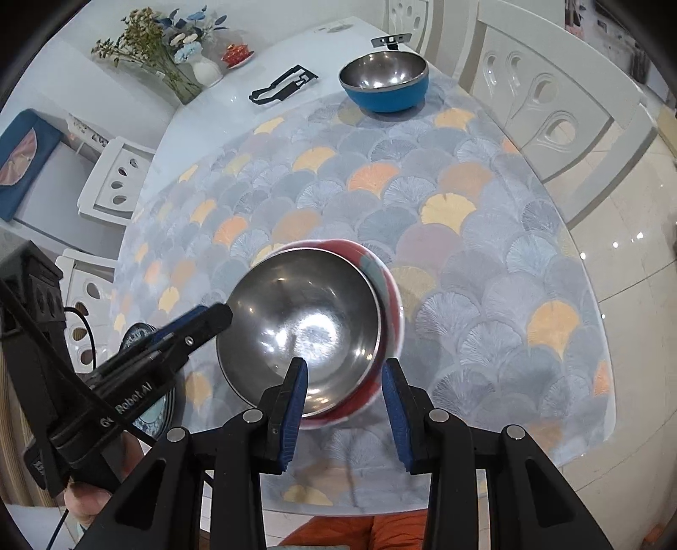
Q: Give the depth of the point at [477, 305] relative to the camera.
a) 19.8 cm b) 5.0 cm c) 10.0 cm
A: a)
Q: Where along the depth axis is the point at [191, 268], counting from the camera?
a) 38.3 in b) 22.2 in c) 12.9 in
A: c)
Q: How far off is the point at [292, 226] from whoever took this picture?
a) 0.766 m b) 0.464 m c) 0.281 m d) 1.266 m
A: c)
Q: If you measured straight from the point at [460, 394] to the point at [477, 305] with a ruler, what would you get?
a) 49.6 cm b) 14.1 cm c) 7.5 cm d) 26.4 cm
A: c)
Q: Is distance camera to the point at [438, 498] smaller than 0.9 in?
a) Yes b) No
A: b)
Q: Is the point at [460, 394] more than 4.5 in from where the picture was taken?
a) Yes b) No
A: a)
